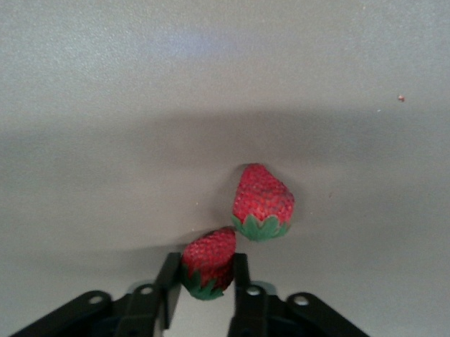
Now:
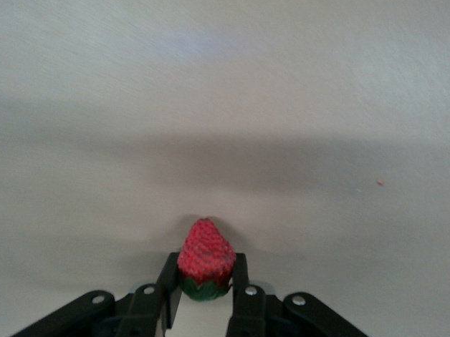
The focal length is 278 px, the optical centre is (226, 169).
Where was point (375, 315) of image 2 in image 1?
[415, 246]
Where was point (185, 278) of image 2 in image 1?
moved
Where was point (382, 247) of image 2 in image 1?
[412, 171]
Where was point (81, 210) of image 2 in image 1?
[93, 181]
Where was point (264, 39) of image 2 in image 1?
out of view
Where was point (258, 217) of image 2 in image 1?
[274, 159]
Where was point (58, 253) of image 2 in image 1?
[80, 229]
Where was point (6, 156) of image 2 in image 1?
[10, 137]
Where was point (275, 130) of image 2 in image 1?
[276, 60]
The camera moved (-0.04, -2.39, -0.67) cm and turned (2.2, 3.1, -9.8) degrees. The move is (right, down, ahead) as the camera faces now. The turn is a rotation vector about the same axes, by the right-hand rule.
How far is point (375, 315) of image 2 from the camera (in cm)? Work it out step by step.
Same point in image 1: (415, 246)
Lens distortion: small
Corrected for the turn = (415, 246) rotated by (-2.2, -3.1, 9.8) degrees = (380, 284)
Parallax in y = 284 - 315 = -31 px
Pixels from centre = 284 - 169 = 115 px
Depth = (focal length * move down - pixels from centre * move ahead) / parallax = (278 * (-2.39) - 115 * (-0.67)) / (-31) = (-664.42 - (-77.05)) / (-31) = -587.37 / (-31) = 18.9 cm
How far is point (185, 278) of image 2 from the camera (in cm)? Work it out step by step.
Same point in image 1: it moved, so can't triangulate
Depth by eye ~ 13.7 cm
